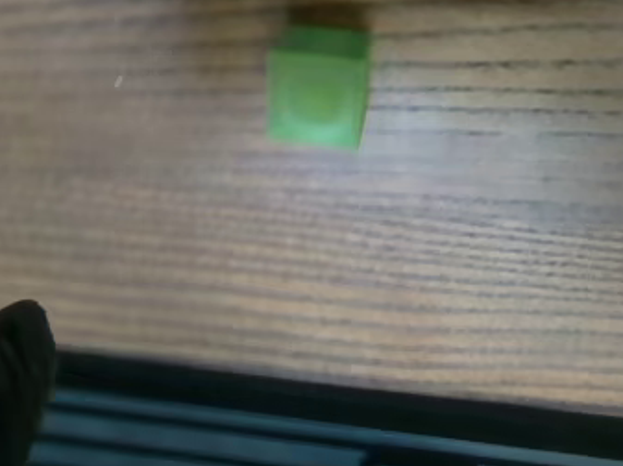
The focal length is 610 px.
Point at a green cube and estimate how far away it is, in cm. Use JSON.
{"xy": [320, 52], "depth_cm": 15.7}
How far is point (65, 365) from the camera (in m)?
0.252
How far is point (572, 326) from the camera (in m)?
0.218
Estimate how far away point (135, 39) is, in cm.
18.5
